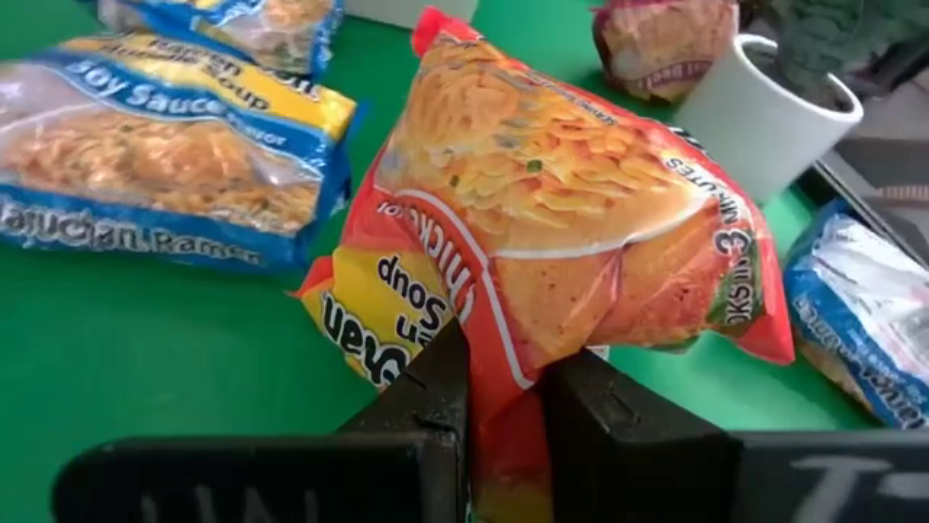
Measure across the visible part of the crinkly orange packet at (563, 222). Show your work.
Real size ≈ 9.2 cm
Opposite edges: (372, 382), (674, 130)
Apparent size = √((674 − 372)² + (382 − 130)²) = 393 px
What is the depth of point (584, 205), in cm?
8.3
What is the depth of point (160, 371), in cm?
15.9
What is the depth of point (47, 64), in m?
0.179
